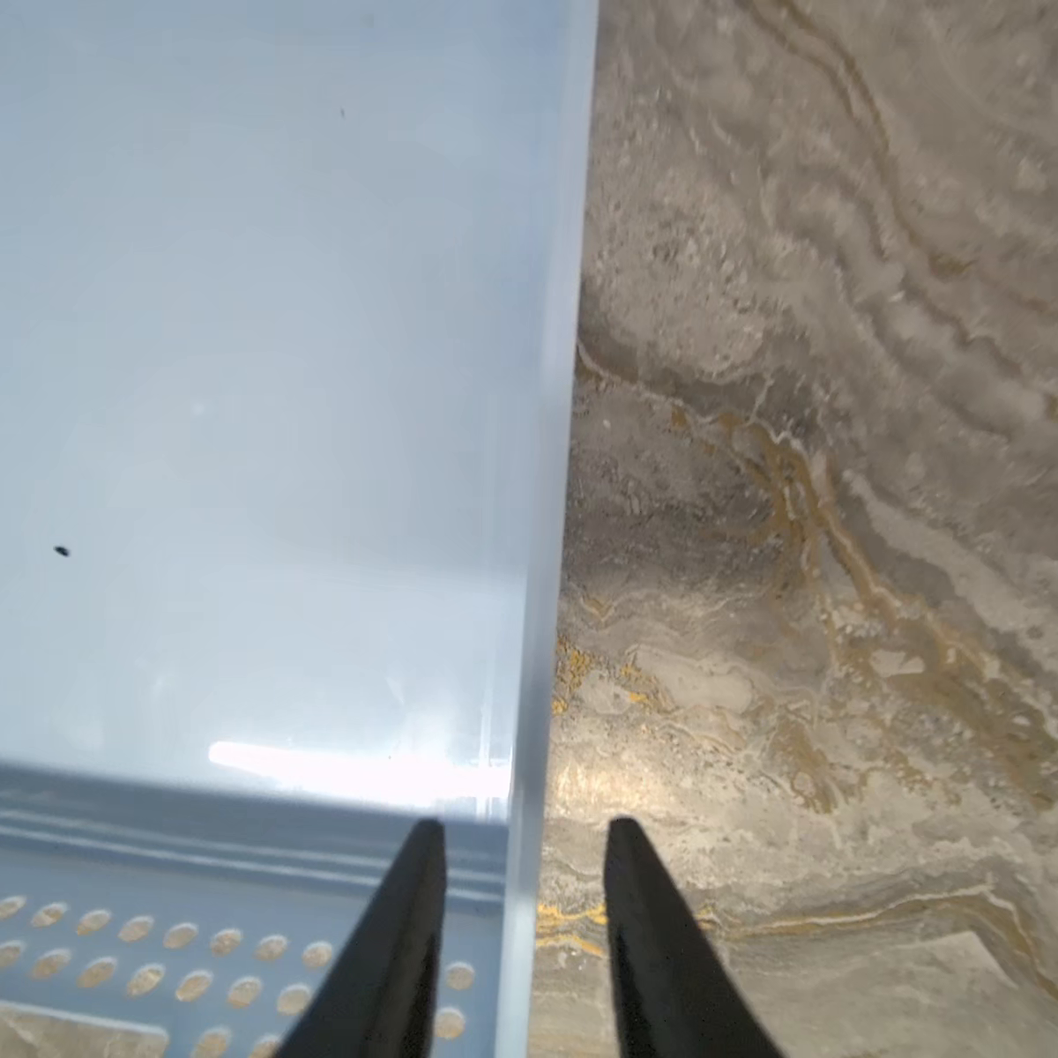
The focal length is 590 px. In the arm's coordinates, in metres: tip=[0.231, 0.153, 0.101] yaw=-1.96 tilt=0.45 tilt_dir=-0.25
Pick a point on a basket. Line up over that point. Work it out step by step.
Basket: pixel (154, 270)
Spot straight below the gripper: (540, 842)
Offset right in the image ≈ -0.132 m
Offset up in the image ≈ 0.123 m
Image right, in the arm's axes = (cos(yaw), sin(yaw)) = (cos(-1.96), sin(-1.96)) = (-0.379, -0.925)
Image up, in the arm's axes = (-sin(yaw), cos(yaw)) = (0.925, -0.379)
Move = offset right × image right + offset up × image up = -0.132 × (-0.379, -0.925) + 0.123 × (0.925, -0.379) = (0.164, 0.075) m
Goal = tip + move = (0.231, 0.153) + (0.164, 0.075) = (0.395, 0.228) m
Distance to move = √(0.164² + 0.075²) = 0.180 m
Lined up before moving (within 0.02 m)? 0.180 ≥ 0.02, so no
